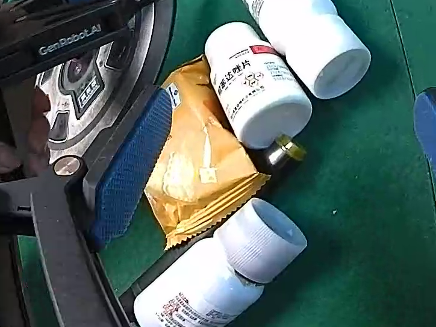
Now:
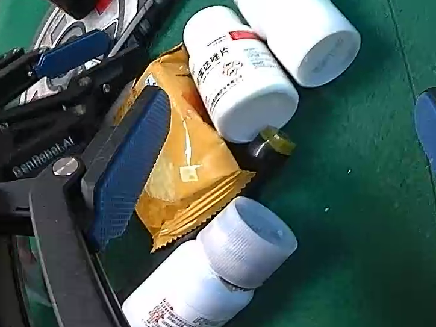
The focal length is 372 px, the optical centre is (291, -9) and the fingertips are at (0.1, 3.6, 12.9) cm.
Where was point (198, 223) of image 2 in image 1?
[213, 222]
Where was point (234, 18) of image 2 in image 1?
[253, 34]
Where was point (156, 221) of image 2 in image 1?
[171, 220]
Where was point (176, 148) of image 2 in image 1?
[197, 151]
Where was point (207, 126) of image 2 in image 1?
[226, 132]
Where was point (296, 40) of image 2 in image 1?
[312, 56]
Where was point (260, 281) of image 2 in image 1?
[271, 277]
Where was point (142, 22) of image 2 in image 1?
[160, 34]
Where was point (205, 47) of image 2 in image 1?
[227, 59]
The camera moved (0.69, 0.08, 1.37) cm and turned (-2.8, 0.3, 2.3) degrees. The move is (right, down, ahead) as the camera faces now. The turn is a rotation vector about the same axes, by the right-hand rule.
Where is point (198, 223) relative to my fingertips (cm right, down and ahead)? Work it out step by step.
Same point in image 1: (213, 222)
Lens distortion: too large to triangulate
Depth by eye ≈ 12.2 cm
Right of the camera ≈ -3.7 cm
Down from the camera ≈ 9.1 cm
From the fingertips = (right, down, depth) − fingertips = (-3.7, 9.1, 12.2) − (0.1, 3.6, 12.9) = (-3.8, 5.5, -0.7) cm
Would the fingertips close on that exact spot? no
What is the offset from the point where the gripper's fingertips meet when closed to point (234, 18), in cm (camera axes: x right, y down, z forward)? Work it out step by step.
Same point in image 1: (253, 34)
Lens distortion: small
Without the rotation = (253, 34) rotated by (2.8, -0.3, -2.3) degrees = (253, 17)
Shift in x = 253 − 234 = 19 px
Pixels from centre = 253 − 291 = -38 px
Depth = (focal length × move right − pixels from centre × move ahead) ÷ shift = (372 × 0.69 − (-38) × 1.37) ÷ 19 = (256.68 − (-52.06)) ÷ 19 = 308.74 ÷ 19 = 16.2 cm
Right of the camera = (x − centre x) × depth ÷ focal length = (234 − 291) × 16.2 ÷ 372 = -2.5 cm
Down from the camera = (y − centre y) × depth ÷ focal length = (18 − (-9)) × 16.2 ÷ 372 = 1.2 cm
From the fingertips = (right, down, depth) − fingertips = (-2.5, 1.2, 16.2) − (0.1, 3.6, 12.9) = (-2.6, -2.4, 3.3) cm
Would the fingertips close on that exact spot? no
